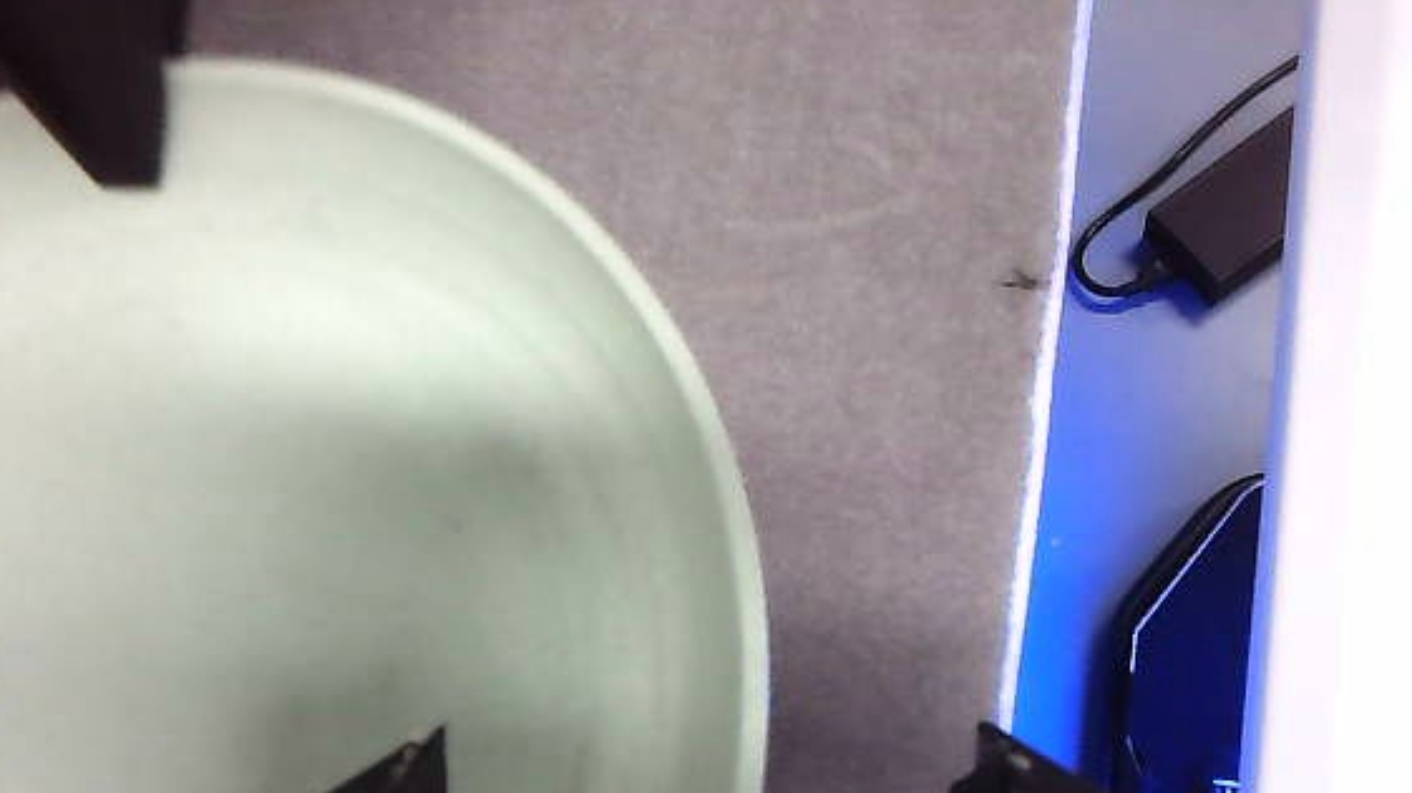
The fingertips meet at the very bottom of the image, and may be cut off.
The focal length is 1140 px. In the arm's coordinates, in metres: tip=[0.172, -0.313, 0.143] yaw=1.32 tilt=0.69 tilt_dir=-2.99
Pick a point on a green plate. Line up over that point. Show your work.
Green plate: at (305, 456)
Going straight down, the gripper lands at: (763, 777)
Error right in the picture ~ -0.079 m
Error up in the picture ~ 0.056 m
Picture right, in the arm's axes = (cos(yaw), sin(yaw)) = (cos(1.32), sin(1.32)) = (0.248, 0.969)
Picture up, in the arm's axes = (-sin(yaw), cos(yaw)) = (-0.969, 0.248)
Move = error right * picture right + error up * picture up = -0.079 * (0.248, 0.969) + 0.056 * (-0.969, 0.248) = (-0.074, -0.063) m
Goal = tip + move = (0.172, -0.313) + (-0.074, -0.063) = (0.098, -0.376) m
Distance to move = sqrt((-0.074)**2 + (-0.063)**2) = 0.097 m
Already lined up (within 0.02 m)? 0.097 >= 0.02, so no
